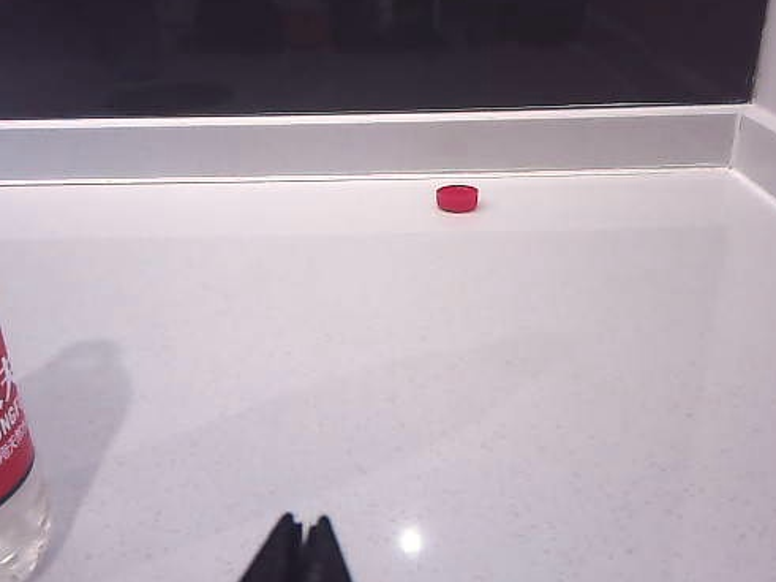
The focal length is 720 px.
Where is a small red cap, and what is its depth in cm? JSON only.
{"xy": [459, 198], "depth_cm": 55.5}
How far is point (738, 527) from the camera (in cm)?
25.5
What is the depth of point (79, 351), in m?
0.377
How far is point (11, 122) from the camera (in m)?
0.640
